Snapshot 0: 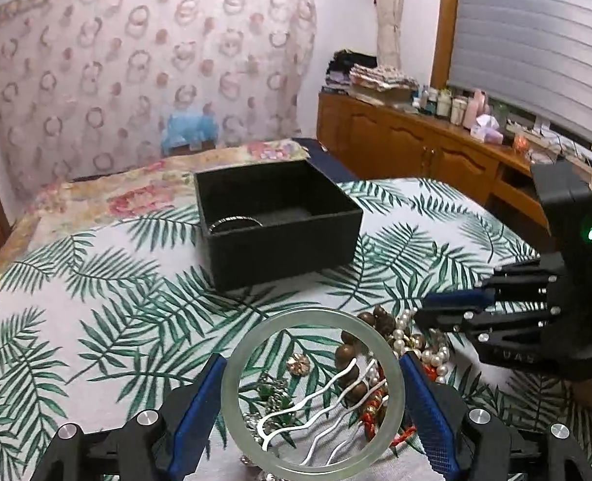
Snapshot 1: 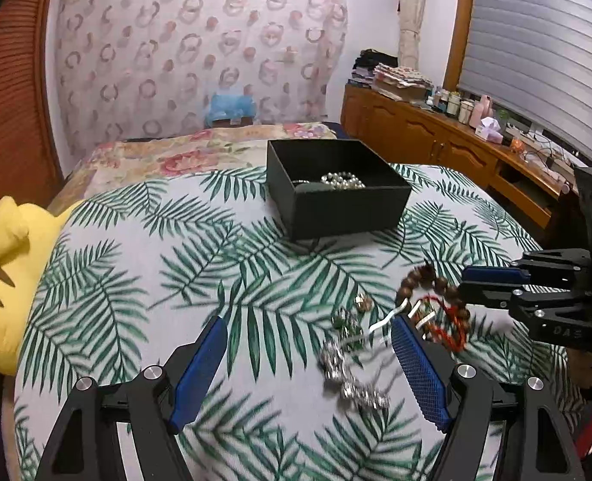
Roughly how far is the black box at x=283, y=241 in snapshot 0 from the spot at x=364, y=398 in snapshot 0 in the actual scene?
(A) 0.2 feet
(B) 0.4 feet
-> B
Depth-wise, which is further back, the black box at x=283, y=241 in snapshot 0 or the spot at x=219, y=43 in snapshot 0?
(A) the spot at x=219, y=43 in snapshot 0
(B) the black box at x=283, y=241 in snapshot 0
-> A
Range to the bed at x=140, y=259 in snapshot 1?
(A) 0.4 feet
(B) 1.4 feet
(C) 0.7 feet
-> C
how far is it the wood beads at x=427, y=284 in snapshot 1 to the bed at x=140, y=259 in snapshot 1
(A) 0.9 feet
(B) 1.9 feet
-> A
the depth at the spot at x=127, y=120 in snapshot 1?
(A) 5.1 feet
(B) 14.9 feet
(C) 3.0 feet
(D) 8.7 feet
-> A
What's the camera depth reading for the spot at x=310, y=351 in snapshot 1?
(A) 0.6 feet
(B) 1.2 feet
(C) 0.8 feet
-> A
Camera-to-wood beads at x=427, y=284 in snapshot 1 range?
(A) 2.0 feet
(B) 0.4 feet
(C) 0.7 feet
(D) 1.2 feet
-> C
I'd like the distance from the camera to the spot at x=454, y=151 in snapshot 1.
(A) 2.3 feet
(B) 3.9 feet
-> B
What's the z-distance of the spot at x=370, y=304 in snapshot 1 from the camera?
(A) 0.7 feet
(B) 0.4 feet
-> A
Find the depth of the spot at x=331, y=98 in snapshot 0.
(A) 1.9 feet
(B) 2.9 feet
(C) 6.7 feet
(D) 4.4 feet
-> C
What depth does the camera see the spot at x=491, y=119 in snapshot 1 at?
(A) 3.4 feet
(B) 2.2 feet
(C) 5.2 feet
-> A
